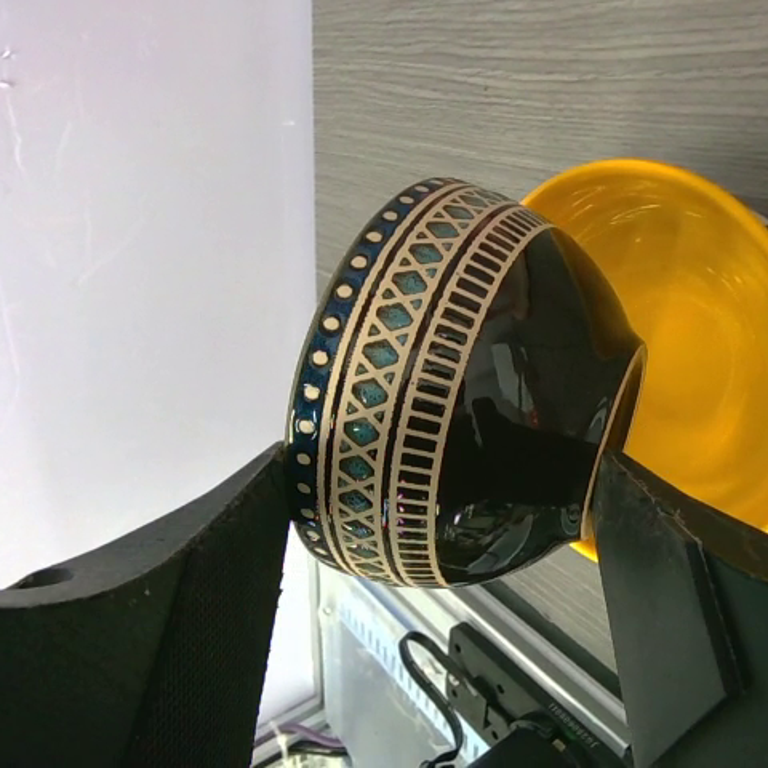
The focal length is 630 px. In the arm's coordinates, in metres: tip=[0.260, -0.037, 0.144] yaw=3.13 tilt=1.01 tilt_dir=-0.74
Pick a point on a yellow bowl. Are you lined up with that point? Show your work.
Yellow bowl: at (728, 424)
Spot straight below the gripper: (448, 464)
Offset right in the image ≈ 0.019 m
Offset up in the image ≈ -0.008 m, ignoring height (the point only appears above the landing spot because of the viewpoint)
Image right, in the arm's axes = (cos(yaw), sin(yaw)) = (cos(3.13), sin(3.13)) = (-1.000, 0.012)
Image up, in the arm's axes = (-sin(yaw), cos(yaw)) = (-0.012, -1.000)
Move = offset right × image right + offset up × image up = 0.019 × (-1.000, 0.012) + (-0.008) × (-0.012, -1.000) = (-0.019, 0.008) m
Goal = tip + move = (0.260, -0.037) + (-0.019, 0.008) = (0.241, -0.029) m
Distance to move = √((-0.019)² + 0.008²) = 0.021 m
Lined up (within 0.02 m)? 0.021 ≥ 0.02, so no
